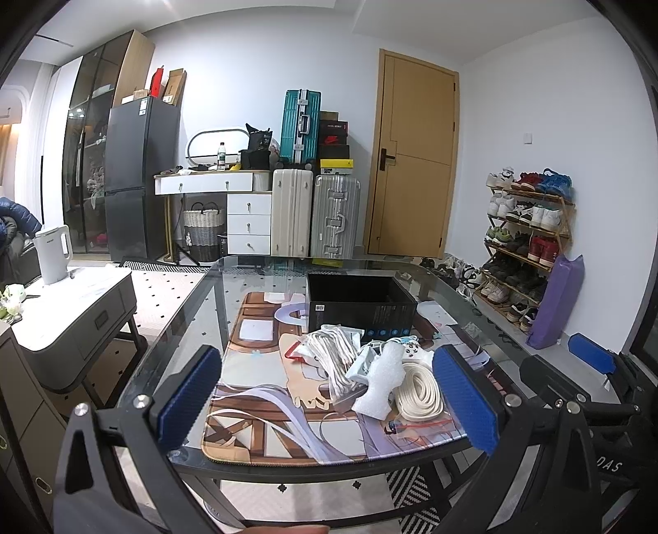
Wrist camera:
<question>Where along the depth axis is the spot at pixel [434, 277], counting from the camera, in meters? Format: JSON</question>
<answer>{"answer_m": 0.737}</answer>
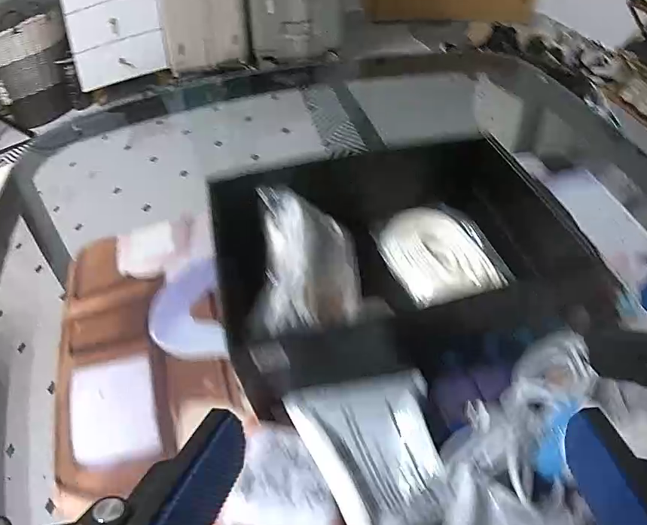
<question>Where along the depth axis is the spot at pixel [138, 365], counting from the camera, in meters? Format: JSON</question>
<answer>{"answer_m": 0.253}</answer>
